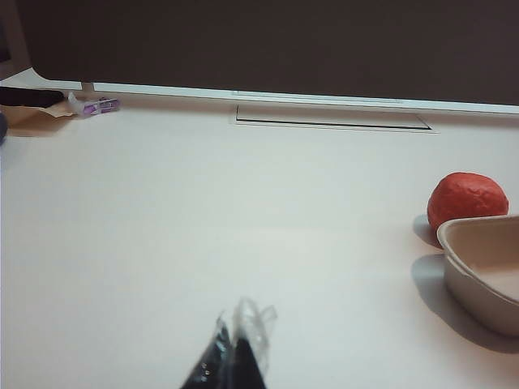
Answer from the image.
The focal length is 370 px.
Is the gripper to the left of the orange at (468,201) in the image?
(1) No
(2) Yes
(2)
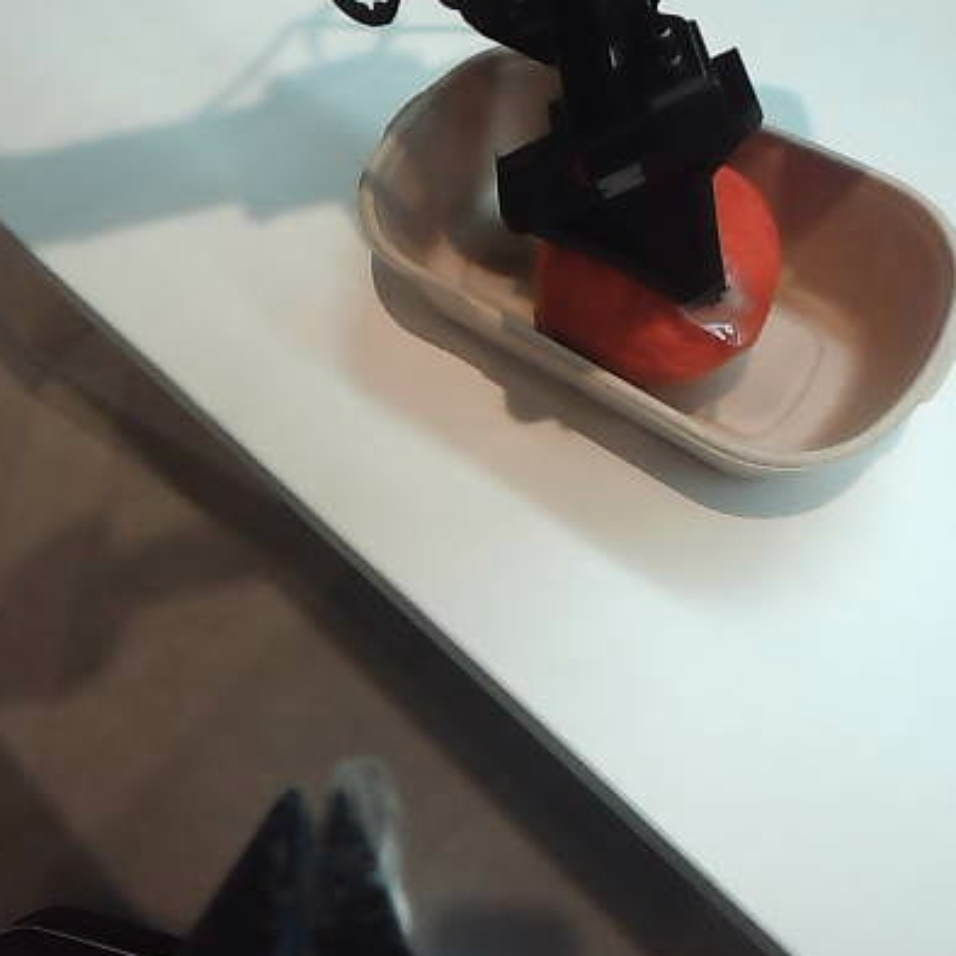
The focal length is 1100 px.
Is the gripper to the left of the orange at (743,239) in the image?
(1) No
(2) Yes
(2)
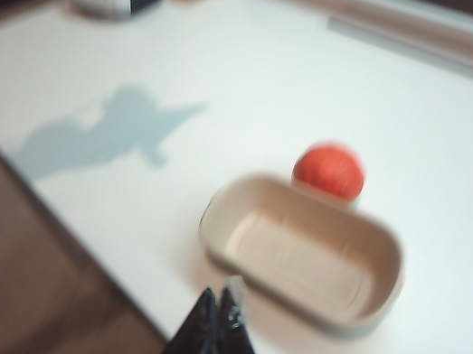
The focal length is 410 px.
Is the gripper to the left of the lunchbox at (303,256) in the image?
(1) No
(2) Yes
(2)
